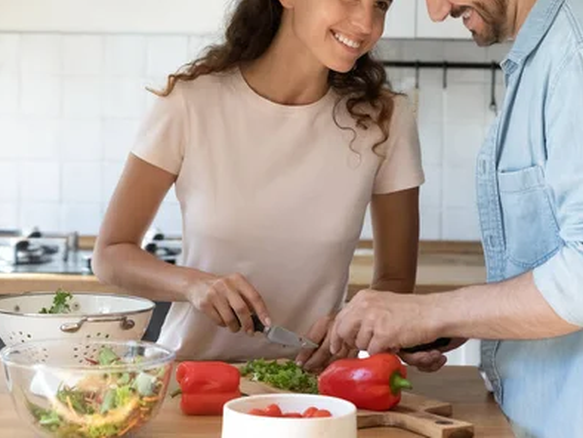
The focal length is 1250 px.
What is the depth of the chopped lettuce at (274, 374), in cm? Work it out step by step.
Edge pixels: (240, 369), (317, 378)
True size ≈ 11.2 cm
Size in pixels = √((317 − 240)² + (378 − 369)²) = 78 px
Depth = focal length × true size / size in pixels = 1250 × 11.2 / 78 = 179.5 cm
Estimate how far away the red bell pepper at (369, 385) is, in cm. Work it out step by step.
Edge pixels: (318, 392), (407, 379)
True size ≈ 12.4 cm
Size in pixels = √((407 − 318)² + (392 − 379)²) = 90 px
Depth = focal length × true size / size in pixels = 1250 × 12.4 / 90 = 172.2 cm
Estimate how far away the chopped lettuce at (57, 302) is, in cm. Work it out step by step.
Edge pixels: (40, 310), (71, 310)
True size ≈ 4.7 cm
Size in pixels = 71 − 40 = 31 px
Depth = focal length × true size / size in pixels = 1250 × 4.7 / 31 = 189.5 cm
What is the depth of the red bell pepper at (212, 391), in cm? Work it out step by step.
Edge pixels: (175, 380), (240, 380)
True size ≈ 8.8 cm
Size in pixels = 240 − 175 = 65 px
Depth = focal length × true size / size in pixels = 1250 × 8.8 / 65 = 169.2 cm
